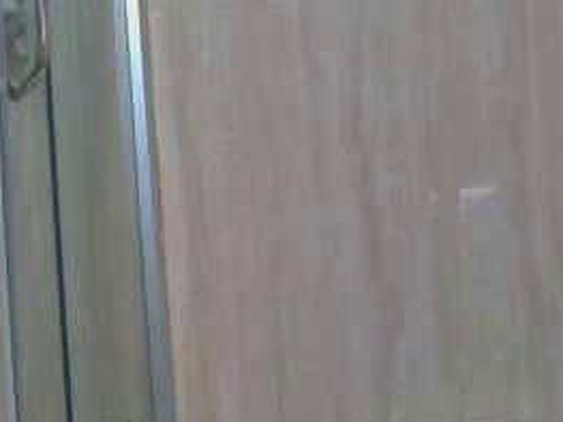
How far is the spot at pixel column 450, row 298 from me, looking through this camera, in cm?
116.3 cm
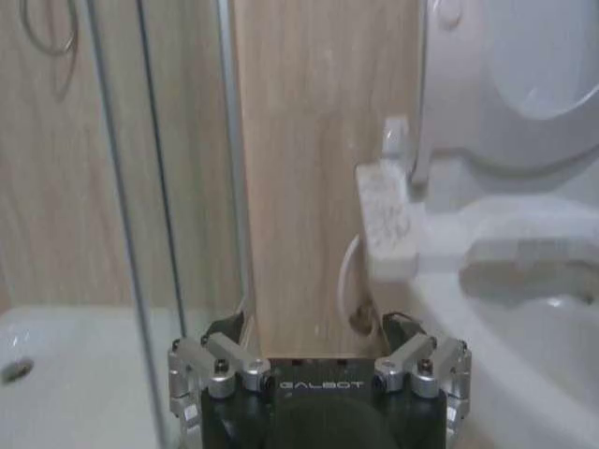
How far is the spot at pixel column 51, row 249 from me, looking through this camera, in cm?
96.9 cm
